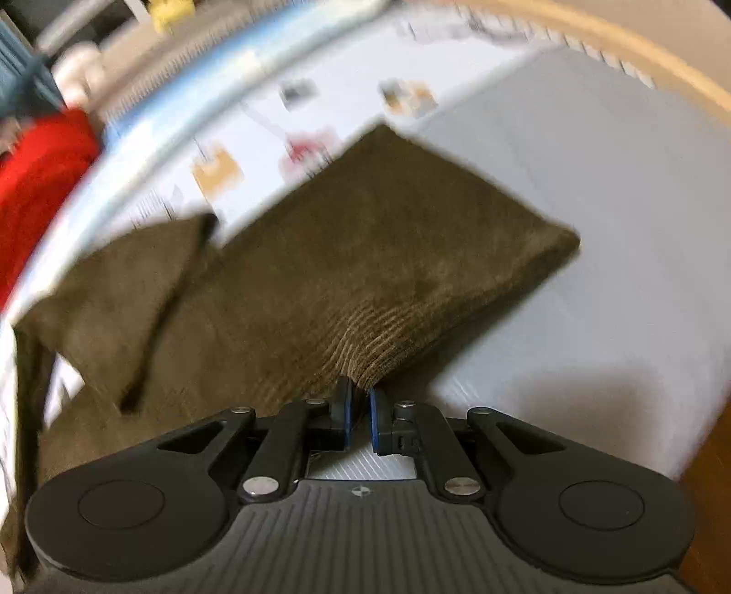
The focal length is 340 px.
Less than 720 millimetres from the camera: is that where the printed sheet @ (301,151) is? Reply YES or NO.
YES
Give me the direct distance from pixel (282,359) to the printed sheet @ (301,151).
240 millimetres
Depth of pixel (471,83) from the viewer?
298 millimetres
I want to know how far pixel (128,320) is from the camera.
239 millimetres
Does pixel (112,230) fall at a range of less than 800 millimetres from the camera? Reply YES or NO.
YES
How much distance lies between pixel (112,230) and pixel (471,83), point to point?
540 millimetres
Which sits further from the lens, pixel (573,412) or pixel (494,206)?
pixel (494,206)
